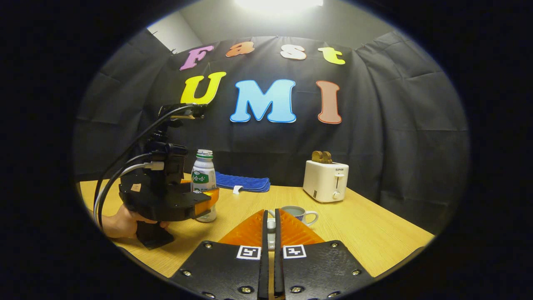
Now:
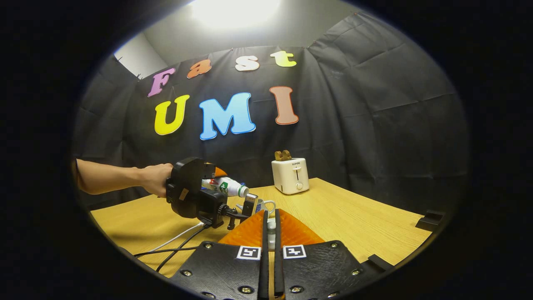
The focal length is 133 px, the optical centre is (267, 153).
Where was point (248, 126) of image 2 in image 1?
[287, 116]
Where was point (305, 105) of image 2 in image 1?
[349, 107]
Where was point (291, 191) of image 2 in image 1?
[325, 200]
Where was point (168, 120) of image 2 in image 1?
[197, 95]
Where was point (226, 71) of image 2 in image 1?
[270, 55]
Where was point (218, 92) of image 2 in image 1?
[259, 75]
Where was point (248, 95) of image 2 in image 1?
[292, 83]
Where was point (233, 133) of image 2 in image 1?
[269, 121]
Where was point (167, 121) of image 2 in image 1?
[196, 96]
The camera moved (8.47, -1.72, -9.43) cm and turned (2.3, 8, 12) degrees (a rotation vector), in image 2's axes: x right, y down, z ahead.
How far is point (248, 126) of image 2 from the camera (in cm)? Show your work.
Match in image 1: (287, 116)
Lens distortion: too large to triangulate
Estimated depth ≈ 79.4 cm
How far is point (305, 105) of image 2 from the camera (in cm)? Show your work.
Match in image 1: (349, 107)
Lens distortion: too large to triangulate
Estimated depth ≈ 83.6 cm
